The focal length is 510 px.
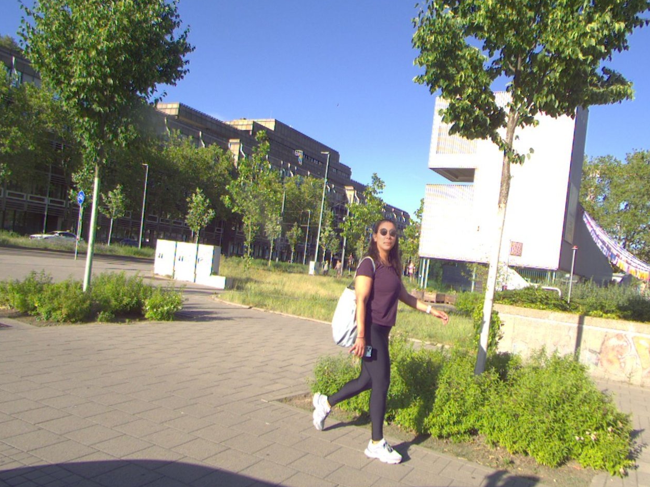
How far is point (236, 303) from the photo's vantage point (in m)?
12.8

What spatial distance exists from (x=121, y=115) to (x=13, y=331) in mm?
4286

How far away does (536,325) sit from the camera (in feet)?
27.7

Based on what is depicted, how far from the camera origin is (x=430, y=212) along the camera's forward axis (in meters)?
35.5

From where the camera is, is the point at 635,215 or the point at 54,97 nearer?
the point at 54,97

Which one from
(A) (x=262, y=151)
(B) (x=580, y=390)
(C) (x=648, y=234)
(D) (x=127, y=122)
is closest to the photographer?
(B) (x=580, y=390)

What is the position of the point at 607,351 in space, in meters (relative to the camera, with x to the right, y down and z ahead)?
(4.52, 1.66, 7.77)

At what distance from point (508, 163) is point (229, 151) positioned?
262 feet

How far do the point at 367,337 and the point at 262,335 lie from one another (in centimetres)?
502

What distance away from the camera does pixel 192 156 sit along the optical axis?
2930 inches

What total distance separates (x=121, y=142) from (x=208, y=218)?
3452 cm

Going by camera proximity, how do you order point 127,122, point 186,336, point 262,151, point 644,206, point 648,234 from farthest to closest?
point 644,206, point 648,234, point 262,151, point 127,122, point 186,336

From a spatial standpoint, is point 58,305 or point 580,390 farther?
point 58,305

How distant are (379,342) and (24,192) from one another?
7660 cm

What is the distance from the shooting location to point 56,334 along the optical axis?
7.20 meters

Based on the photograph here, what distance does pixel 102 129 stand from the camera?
9446 mm

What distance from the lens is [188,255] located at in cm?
2010

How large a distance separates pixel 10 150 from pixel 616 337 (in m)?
56.9

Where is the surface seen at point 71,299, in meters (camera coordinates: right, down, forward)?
(-3.85, 0.85, 8.26)

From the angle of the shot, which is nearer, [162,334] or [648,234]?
[162,334]

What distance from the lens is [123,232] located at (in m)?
80.5

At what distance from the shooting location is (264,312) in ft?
38.9

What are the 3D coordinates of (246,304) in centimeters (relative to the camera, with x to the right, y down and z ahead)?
(-187, 144, 1262)
